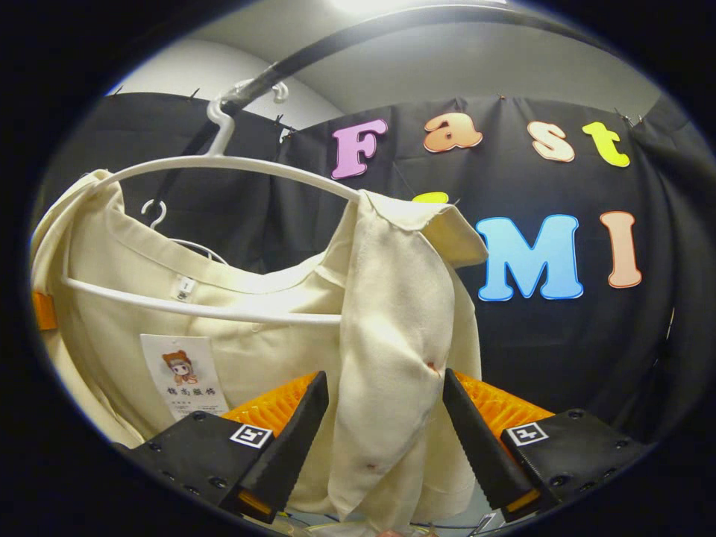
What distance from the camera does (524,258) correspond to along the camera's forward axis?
0.584m

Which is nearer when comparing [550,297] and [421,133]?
[550,297]

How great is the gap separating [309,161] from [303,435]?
3.795ft

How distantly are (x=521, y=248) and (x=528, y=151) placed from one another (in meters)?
0.417

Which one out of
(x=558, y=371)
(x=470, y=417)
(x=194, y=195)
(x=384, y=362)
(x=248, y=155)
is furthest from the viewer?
(x=248, y=155)

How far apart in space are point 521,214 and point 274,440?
79.9 cm

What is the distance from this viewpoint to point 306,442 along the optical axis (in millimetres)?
86

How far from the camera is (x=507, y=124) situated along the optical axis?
605 millimetres

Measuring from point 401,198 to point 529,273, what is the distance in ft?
1.678

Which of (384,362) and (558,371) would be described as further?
(558,371)

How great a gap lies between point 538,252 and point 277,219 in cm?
98.9

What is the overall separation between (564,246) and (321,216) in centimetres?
88.1

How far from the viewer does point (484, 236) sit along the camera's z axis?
0.650 m

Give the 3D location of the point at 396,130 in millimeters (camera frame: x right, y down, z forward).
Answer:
(139, -645, 821)

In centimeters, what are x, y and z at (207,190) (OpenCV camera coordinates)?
(-60.7, -34.8, 76.2)

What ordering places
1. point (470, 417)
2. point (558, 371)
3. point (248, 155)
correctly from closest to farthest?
1. point (470, 417)
2. point (558, 371)
3. point (248, 155)

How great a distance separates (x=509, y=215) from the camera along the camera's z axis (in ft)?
2.012

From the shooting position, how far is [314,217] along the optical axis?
3.035 ft

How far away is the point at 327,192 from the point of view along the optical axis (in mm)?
921

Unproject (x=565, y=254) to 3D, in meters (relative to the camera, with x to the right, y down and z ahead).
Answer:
(0.620, -0.053, 0.514)

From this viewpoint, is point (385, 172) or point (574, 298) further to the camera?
point (385, 172)

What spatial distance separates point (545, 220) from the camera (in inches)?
21.70

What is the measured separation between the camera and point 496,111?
0.622m
